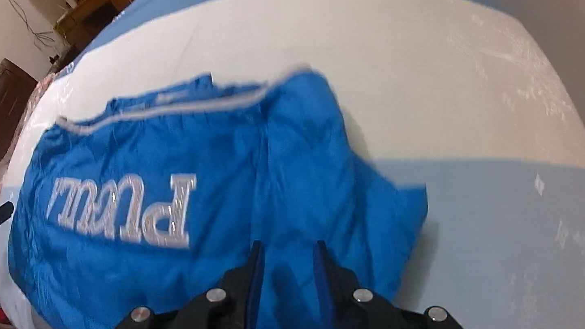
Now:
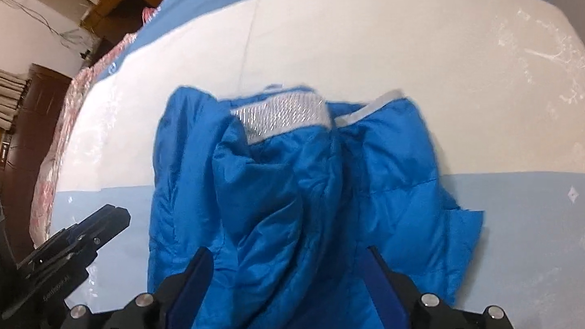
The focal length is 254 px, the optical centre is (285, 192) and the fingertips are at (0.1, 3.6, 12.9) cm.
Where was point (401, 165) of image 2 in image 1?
[306, 132]
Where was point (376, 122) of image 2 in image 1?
[281, 93]
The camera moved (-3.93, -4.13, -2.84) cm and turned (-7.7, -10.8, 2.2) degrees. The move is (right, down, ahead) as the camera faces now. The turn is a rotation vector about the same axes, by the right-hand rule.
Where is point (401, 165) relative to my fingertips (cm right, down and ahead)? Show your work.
Match in image 1: (306, 132)
Lens distortion: small
Without the rotation = (306, 132) rotated by (7.7, 10.8, -2.2) degrees = (354, 90)
Disparity in y = 90 - 165 = -75 px
Pixels from centre = 90 - 192 = -102 px
Depth = (focal length * move down - pixels from centre * move ahead) / disparity = (254 * (-4.13) - (-102) * (-2.84)) / (-75) = (-1049.02 - 289.68) / (-75) = -1338.7 / (-75) = 17.8 cm
Right of the camera: about 8.9 cm
Down from the camera: about -2.1 cm
From the fingertips = (right, down, depth) - fingertips = (8.9, -2.1, 17.8) - (0.1, 3.6, 12.9) = (8.8, -5.7, 4.9) cm
Would closing now pinch that exact spot? no
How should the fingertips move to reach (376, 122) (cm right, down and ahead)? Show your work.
Match in image 1: (281, 93)
Lens distortion: small
Without the rotation = (281, 93) rotated by (7.7, 10.8, -2.2) degrees = (326, 49)
Disparity in y = 49 - 122 = -73 px
Pixels from centre = 49 - 192 = -143 px
Depth = (focal length * move down - pixels from centre * move ahead) / disparity = (254 * (-4.13) - (-143) * (-2.84)) / (-73) = (-1049.02 - 406.12) / (-73) = -1455.14 / (-73) = 19.9 cm
Right of the camera: about 7.7 cm
Down from the camera: about -5.9 cm
From the fingertips = (right, down, depth) - fingertips = (7.7, -5.9, 19.9) - (0.1, 3.6, 12.9) = (7.6, -9.5, 7.0) cm
Would closing now pinch that exact spot? no
